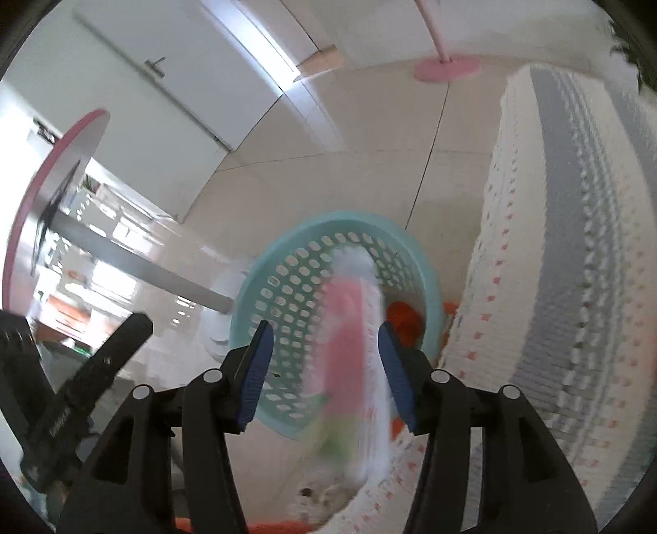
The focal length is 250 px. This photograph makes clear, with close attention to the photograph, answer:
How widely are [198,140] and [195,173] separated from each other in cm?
24.9

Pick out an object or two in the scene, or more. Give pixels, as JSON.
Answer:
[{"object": "pink bottle", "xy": [349, 328]}]

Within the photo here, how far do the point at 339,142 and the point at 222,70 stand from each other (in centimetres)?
131.5

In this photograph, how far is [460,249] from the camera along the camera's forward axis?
54.5cm

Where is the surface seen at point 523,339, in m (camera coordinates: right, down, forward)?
(0.111, 0.041, 0.108)

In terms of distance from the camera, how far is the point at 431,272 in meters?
0.228

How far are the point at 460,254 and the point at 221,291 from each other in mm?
772

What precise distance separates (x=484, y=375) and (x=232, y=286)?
32.76 inches

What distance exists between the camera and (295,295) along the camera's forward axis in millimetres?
407

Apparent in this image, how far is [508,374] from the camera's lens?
0.105 m

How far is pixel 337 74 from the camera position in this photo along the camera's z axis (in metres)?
1.474

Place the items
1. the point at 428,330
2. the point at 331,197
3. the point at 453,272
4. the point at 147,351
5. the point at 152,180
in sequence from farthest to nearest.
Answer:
the point at 152,180, the point at 147,351, the point at 331,197, the point at 453,272, the point at 428,330

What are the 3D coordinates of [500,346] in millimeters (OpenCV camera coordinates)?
(99, 46, 115)

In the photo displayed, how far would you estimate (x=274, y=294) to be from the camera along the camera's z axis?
38.0 centimetres

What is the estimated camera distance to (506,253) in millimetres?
139

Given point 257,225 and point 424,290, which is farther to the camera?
point 257,225

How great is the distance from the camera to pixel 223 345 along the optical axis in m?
0.758

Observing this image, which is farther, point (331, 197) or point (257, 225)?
point (257, 225)
